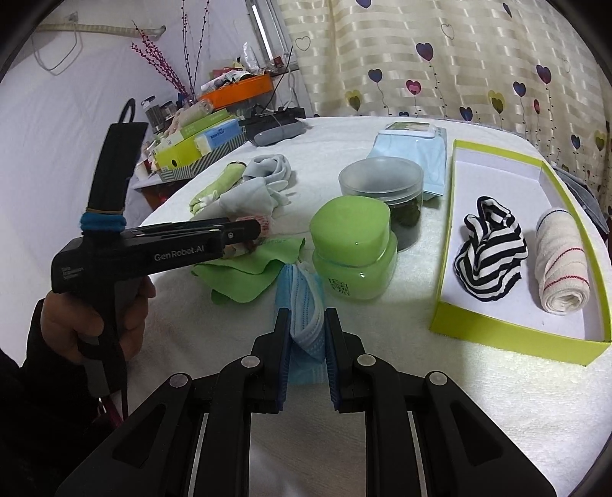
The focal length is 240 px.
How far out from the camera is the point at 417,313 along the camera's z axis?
0.468 feet

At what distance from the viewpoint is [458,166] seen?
25.7cm

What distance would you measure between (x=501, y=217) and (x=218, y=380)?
19.2 centimetres

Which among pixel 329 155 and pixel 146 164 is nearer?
pixel 329 155

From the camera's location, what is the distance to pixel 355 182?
171 mm

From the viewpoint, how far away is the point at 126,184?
0.356 feet

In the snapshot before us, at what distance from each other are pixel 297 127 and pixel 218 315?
49.7cm

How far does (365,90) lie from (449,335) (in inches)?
28.58

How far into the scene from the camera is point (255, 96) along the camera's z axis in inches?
28.47

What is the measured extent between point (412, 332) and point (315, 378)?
6.7 centimetres

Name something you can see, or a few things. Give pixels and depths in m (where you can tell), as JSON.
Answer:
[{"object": "rolled white towel", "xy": [560, 272]}, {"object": "box", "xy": [509, 329]}, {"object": "striped cloth", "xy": [492, 256], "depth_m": 0.114}, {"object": "blue mask", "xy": [304, 306], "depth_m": 0.116}]

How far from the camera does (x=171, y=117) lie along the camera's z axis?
897 mm

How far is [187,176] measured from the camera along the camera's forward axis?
1.879ft

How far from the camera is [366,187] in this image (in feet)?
0.529

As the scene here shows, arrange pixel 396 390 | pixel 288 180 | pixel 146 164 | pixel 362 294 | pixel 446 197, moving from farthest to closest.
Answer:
1. pixel 146 164
2. pixel 288 180
3. pixel 446 197
4. pixel 362 294
5. pixel 396 390

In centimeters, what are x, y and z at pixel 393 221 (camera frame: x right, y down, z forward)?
(6.5, -2.6, 16.1)

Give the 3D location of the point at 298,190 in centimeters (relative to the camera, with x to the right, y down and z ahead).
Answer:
(-0.7, -8.7, 30.4)

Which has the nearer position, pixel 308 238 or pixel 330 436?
pixel 330 436
